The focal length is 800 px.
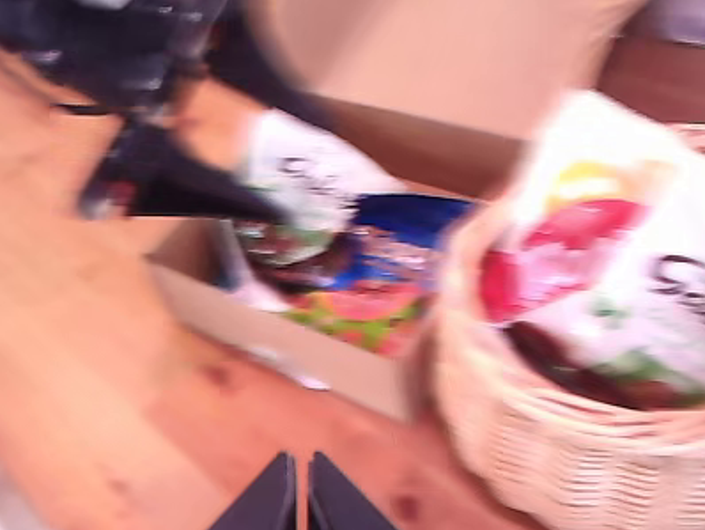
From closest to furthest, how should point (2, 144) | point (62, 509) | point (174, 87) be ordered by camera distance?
1. point (174, 87)
2. point (62, 509)
3. point (2, 144)

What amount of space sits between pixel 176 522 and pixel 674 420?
28.1 cm

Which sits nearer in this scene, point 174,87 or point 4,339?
point 174,87

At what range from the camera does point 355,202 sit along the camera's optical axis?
574mm

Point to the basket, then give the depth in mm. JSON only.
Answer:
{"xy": [596, 445], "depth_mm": 341}

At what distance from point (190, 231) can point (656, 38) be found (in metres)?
0.433

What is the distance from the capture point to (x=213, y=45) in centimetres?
42.2

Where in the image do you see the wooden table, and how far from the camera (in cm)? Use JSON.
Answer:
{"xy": [27, 341], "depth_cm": 58.3}

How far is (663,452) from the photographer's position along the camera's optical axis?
12.99 inches

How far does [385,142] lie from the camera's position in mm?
626

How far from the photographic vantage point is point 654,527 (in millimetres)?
384

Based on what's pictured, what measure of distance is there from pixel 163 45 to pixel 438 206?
23.9cm

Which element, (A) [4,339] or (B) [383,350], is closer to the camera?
(B) [383,350]

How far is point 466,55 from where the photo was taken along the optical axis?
0.596 m

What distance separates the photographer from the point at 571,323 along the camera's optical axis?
389mm

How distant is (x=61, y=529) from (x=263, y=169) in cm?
28.0

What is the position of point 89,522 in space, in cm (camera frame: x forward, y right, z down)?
(47.0, -16.0, 15.6)

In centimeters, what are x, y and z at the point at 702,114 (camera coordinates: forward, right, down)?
(64.1, 26.4, -11.3)

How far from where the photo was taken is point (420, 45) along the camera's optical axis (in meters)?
0.615
